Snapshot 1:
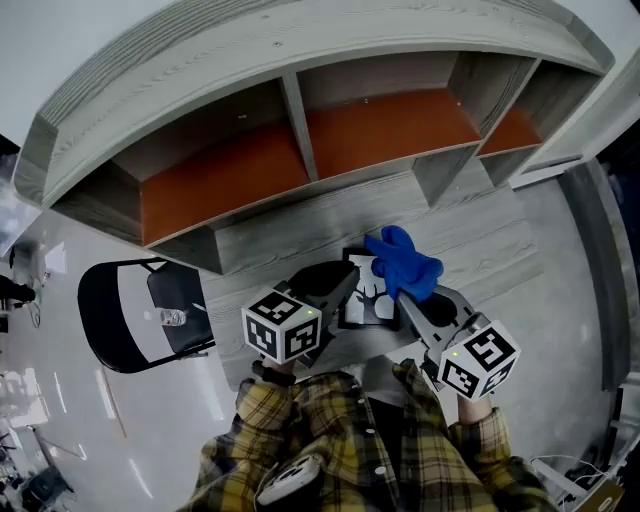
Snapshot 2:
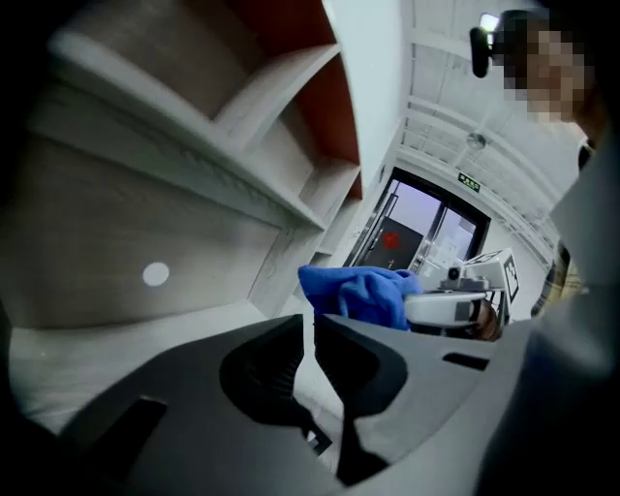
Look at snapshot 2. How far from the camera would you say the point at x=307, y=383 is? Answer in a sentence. The point at x=307, y=383 lies at roughly 10.7 inches from the camera.
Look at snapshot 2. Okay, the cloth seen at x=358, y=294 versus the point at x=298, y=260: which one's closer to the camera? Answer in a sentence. Between the cloth seen at x=358, y=294 and the point at x=298, y=260, the one more in the foreground is the cloth seen at x=358, y=294.
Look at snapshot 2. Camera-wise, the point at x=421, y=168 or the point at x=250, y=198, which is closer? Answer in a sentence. Of the point at x=421, y=168 and the point at x=250, y=198, nearest the camera position is the point at x=250, y=198.
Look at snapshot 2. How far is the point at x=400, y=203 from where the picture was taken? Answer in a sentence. Along the camera's viewing axis, the point at x=400, y=203 is 84.7 inches out.
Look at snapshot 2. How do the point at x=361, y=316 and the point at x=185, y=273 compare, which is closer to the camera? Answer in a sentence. Of the point at x=361, y=316 and the point at x=185, y=273, the one in front from the camera's view is the point at x=361, y=316.
